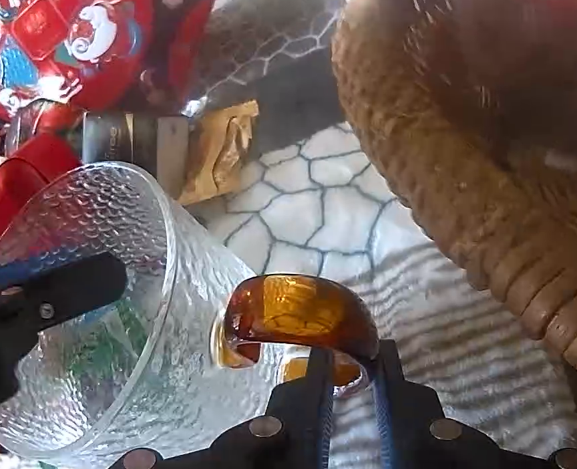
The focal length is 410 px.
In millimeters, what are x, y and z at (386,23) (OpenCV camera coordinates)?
(31, -71, 122)

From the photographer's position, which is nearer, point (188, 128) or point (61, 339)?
point (61, 339)

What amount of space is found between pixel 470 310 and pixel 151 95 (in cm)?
27.4

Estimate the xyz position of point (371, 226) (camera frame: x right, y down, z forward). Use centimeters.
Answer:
(3.4, -0.3, 16.7)

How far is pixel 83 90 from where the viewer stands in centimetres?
27.9

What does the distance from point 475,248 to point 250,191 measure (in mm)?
158

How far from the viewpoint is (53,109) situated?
0.925 feet

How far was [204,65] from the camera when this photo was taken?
0.351m

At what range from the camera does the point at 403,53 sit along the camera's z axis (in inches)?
4.30

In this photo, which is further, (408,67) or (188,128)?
(188,128)

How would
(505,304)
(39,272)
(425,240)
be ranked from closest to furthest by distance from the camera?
(505,304) < (39,272) < (425,240)

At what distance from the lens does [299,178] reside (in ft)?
0.668

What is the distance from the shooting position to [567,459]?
5.8 centimetres

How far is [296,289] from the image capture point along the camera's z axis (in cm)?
10.2

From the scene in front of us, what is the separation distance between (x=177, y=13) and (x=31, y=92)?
13.5 centimetres

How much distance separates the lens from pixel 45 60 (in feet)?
0.824

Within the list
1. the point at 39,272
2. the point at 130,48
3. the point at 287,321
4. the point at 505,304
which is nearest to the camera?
the point at 505,304

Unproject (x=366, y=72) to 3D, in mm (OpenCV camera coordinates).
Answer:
(20, -44, 103)

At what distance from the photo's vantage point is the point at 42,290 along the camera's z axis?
0.385 feet

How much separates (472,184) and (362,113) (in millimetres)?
37

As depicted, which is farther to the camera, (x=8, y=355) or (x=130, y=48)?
(x=130, y=48)

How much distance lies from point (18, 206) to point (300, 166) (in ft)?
0.465

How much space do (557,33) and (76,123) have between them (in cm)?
32.7
